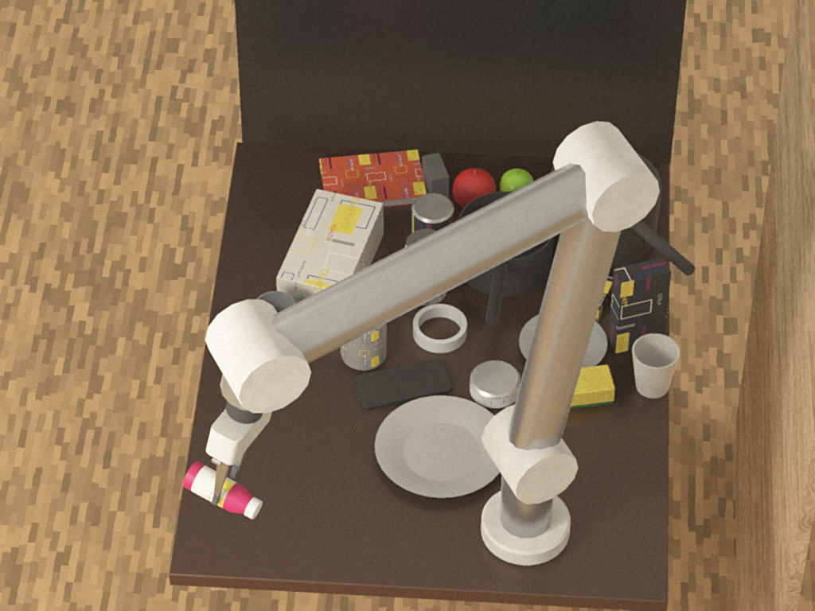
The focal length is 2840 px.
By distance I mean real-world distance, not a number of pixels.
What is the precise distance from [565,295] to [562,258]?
0.062m

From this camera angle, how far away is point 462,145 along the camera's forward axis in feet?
17.726

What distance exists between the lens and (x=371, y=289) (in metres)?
3.976

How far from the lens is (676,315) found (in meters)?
5.982

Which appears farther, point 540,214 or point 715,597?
point 715,597

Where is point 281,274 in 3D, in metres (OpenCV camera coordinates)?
(-0.218, -0.054, 4.896)

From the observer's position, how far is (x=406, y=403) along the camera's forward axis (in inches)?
188.02

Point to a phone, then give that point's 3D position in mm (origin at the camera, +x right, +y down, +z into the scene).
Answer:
(402, 383), at (-9, 133, 4821)

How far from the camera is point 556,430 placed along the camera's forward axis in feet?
14.392

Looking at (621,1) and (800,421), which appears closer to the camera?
(800,421)

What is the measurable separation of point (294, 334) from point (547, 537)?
792 mm

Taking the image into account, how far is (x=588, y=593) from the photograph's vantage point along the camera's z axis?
14.854ft

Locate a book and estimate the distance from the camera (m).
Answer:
(376, 177), 5.152 m

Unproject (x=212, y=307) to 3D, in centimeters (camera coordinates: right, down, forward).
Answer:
(-34.1, 0.3, 495.2)

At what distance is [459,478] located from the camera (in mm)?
4683

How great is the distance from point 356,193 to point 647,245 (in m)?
0.534

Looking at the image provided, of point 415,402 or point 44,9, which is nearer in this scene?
point 415,402

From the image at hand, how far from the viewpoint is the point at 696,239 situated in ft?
20.125

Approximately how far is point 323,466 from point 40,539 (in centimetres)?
105.5
